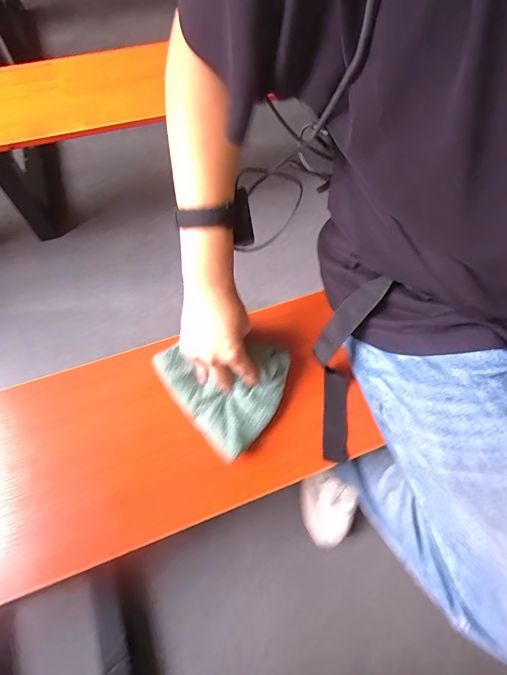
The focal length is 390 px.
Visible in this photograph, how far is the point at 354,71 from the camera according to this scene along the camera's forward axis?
0.215 meters

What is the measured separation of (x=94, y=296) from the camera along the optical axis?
1.022 metres

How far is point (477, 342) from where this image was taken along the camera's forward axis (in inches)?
15.47

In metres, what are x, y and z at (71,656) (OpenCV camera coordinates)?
(-0.342, 0.594, 0.816)

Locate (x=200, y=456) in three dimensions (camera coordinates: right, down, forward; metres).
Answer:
(-0.069, 0.152, 0.531)

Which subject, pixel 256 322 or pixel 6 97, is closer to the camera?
pixel 256 322

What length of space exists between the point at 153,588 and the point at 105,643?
10.4 centimetres

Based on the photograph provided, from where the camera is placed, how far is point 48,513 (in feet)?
1.636

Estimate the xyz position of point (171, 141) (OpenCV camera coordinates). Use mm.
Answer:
(-85, -205, 381)

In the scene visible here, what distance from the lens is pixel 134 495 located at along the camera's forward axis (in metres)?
0.507

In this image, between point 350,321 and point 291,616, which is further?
point 291,616

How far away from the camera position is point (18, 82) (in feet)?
2.418

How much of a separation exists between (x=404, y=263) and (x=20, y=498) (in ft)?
1.714

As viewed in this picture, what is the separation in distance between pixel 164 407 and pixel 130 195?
80.8cm

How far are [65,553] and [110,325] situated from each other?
600mm

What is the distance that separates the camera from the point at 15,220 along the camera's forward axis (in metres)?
1.076

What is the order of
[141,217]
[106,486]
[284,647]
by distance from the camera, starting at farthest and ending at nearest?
[141,217] > [284,647] > [106,486]

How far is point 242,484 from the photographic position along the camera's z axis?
0.517 m

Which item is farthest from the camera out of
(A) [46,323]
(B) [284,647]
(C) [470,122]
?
(A) [46,323]

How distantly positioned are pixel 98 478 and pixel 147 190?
0.875 meters

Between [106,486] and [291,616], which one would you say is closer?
[106,486]

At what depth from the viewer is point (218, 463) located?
1.734ft

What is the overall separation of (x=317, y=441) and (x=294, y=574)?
1.512ft
